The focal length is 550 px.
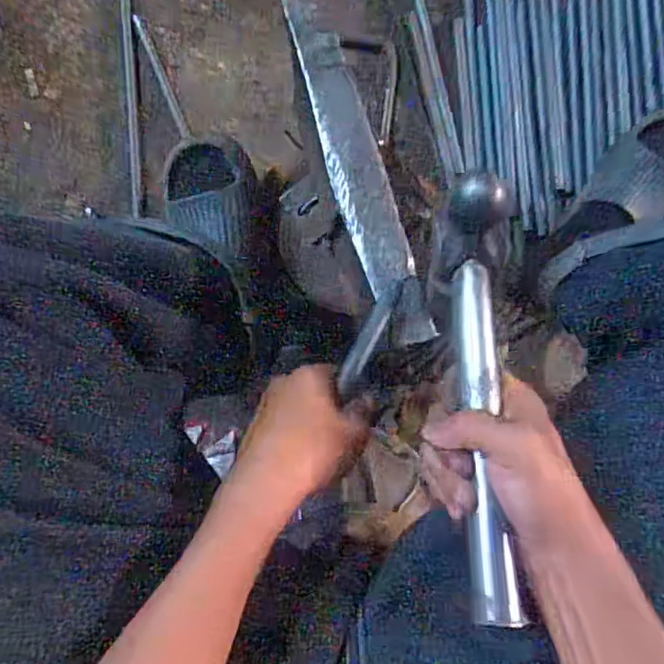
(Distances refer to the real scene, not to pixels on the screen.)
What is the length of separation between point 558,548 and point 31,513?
0.320 m

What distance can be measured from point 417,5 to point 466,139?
0.663ft

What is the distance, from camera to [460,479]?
319 mm

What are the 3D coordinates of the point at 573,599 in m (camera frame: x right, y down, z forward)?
(0.133, 0.147, 0.303)

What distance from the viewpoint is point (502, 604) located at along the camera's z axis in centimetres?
30.7

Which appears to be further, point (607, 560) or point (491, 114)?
point (491, 114)

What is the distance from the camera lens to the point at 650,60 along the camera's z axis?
2.448 ft

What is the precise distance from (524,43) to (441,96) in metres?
0.135

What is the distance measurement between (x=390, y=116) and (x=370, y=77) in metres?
0.061

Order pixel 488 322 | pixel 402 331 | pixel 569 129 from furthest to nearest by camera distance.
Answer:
pixel 569 129 → pixel 402 331 → pixel 488 322

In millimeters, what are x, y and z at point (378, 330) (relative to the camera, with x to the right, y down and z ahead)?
(35, -1, 417)

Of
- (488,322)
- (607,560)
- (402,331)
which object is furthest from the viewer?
(402,331)

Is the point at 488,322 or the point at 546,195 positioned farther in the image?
the point at 546,195

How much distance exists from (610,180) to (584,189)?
0.108 ft

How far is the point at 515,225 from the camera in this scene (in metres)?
0.800

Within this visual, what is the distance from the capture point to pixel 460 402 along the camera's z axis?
33.9 cm

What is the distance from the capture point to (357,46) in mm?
794

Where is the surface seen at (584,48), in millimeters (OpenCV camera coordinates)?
(349, -391, 773)

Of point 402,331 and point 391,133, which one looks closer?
point 402,331

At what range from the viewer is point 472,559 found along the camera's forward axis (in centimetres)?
31.7

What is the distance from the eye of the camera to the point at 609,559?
297mm

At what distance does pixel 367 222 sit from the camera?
0.453m

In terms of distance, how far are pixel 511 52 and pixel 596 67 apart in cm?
11.6
